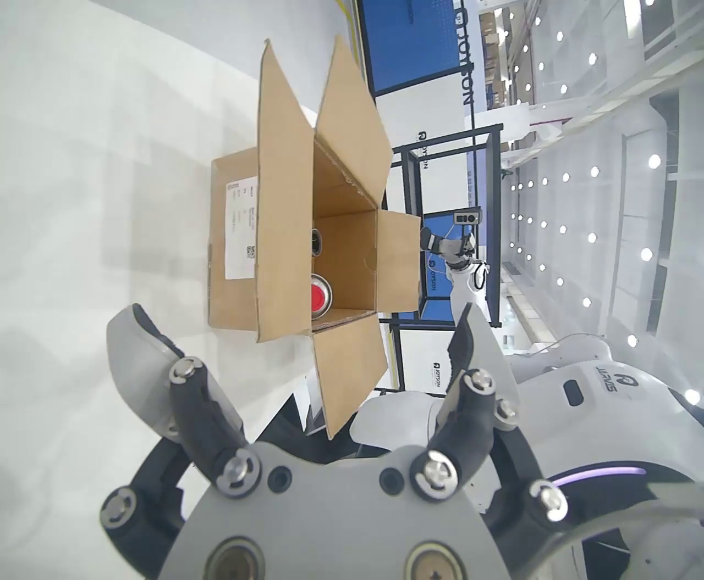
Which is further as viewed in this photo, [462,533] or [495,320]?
[495,320]

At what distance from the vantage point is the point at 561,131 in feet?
13.199

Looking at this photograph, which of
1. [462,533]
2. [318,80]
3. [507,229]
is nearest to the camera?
[462,533]

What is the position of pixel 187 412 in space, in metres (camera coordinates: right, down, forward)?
(-0.039, 0.031, 0.067)

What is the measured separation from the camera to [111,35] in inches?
8.93

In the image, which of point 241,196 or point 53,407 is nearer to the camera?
point 53,407

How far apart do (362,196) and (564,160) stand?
20.312 ft

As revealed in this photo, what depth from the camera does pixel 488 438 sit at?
0.213 feet

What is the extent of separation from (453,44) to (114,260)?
148.40 inches

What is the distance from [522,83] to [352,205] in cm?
573.4

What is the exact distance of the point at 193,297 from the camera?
1.118 ft

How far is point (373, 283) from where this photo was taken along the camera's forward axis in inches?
22.71

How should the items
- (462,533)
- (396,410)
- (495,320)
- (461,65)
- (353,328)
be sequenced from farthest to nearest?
(461,65)
(495,320)
(396,410)
(353,328)
(462,533)

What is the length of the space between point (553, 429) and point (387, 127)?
10.994ft

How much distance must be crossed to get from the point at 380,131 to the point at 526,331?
19.191 feet

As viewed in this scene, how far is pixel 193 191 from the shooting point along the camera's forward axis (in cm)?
33.6

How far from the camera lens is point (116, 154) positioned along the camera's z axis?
250 mm

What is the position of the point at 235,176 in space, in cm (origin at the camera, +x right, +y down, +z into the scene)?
(-13.3, -15.6, 34.4)

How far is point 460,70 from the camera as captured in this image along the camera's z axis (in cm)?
261.3

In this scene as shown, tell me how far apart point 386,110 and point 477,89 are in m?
0.980

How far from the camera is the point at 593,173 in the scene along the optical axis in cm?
394.0

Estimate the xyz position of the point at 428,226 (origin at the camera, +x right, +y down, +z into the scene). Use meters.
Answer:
(1.129, -0.836, 3.201)

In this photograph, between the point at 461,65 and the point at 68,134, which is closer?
the point at 68,134
